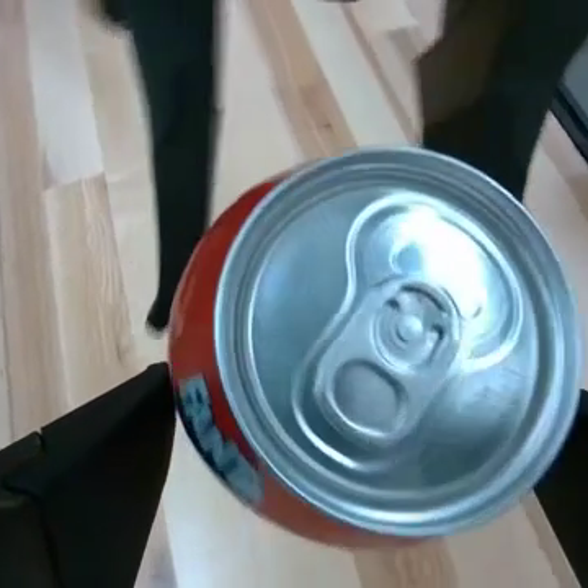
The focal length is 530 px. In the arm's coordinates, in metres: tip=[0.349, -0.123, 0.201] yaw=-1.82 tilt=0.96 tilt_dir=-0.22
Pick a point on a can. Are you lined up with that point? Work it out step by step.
Can: at (376, 334)
Spot straight below the gripper: (344, 389)
Error right in the image ≈ 0.003 m
Error up in the image ≈ -0.007 m (measured in the arm's xy plane; from this camera angle, the point appears above the landing spot)
Image right, in the arm's axes = (cos(yaw), sin(yaw)) = (cos(-1.82), sin(-1.82)) = (-0.247, -0.969)
Image up, in the arm's axes = (-sin(yaw), cos(yaw)) = (0.969, -0.247)
Move = error right * image right + error up * image up = 0.003 * (-0.247, -0.969) + (-0.007) * (0.969, -0.247) = (-0.008, -0.001) m
Goal = tip + move = (0.349, -0.123) + (-0.008, -0.001) = (0.341, -0.124) m
Length of the move = sqrt((-0.008)^2 + (-0.001)^2) = 0.008 m
Lined up (within 0.02 m)? 0.008 < 0.02, so yes
